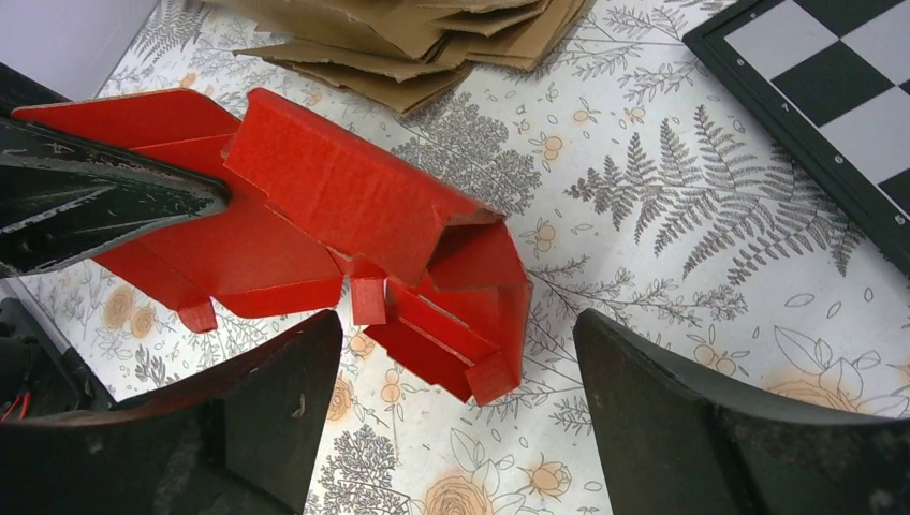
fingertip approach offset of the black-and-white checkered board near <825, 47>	14.5 centimetres
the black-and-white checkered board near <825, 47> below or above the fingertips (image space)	Above
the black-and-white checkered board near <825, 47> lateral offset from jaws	Right by 18.1 centimetres
